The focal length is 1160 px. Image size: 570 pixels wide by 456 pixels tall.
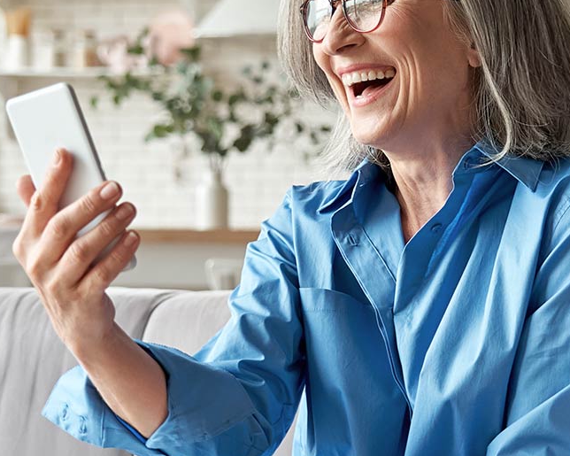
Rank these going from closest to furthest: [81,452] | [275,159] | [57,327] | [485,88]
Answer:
[57,327] → [485,88] → [81,452] → [275,159]

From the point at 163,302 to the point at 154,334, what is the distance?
0.24 ft

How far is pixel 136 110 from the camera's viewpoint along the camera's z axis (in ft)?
22.9

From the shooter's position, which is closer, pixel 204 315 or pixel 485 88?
pixel 485 88

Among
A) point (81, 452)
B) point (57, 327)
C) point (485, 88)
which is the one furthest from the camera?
point (81, 452)

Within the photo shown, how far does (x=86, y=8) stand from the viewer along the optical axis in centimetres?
700

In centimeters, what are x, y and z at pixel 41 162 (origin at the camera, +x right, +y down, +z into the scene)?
(-23, -6, 110)

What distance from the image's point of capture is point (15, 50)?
689 cm

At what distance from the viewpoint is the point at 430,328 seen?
4.30ft

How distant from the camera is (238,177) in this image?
22.6 feet

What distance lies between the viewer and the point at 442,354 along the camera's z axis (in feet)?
4.14

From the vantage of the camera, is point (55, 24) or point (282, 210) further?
point (55, 24)

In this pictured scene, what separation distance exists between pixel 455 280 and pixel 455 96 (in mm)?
240

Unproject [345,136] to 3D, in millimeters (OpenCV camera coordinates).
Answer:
(83, -125, 1587)

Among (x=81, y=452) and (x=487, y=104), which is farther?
(x=81, y=452)

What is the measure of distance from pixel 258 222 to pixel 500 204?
553cm

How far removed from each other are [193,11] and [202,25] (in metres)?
0.20

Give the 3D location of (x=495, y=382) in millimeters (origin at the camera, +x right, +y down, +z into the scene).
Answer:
(221, 162, 1223)

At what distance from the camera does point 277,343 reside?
1398 mm

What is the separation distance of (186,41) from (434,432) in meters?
5.83

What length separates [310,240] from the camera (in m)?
1.44

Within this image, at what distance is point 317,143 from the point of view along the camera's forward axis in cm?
463

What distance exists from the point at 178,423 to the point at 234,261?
2632mm
